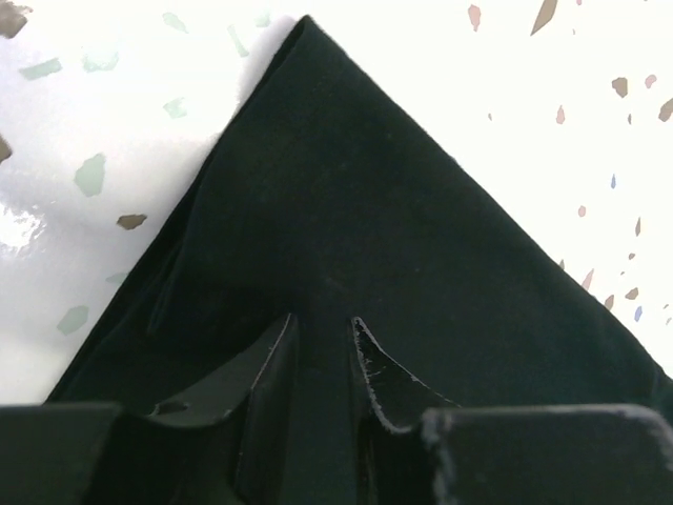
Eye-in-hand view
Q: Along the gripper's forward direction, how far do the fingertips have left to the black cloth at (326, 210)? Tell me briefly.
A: Still 45 millimetres.
